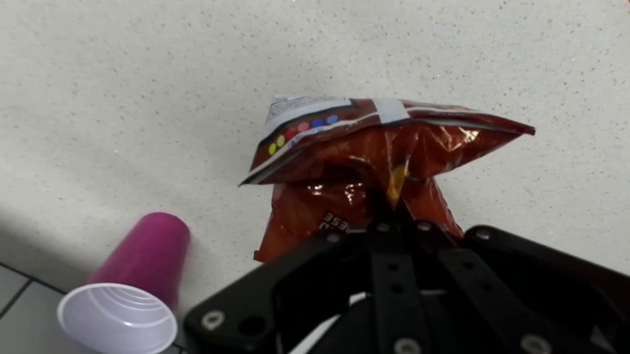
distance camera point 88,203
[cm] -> Around 39.3 cm
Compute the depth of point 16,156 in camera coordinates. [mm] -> Around 365 mm
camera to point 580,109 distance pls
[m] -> Around 0.355 m
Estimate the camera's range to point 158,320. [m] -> Around 0.348 m
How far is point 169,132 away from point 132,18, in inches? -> Around 4.1 in
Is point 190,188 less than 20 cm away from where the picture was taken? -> No
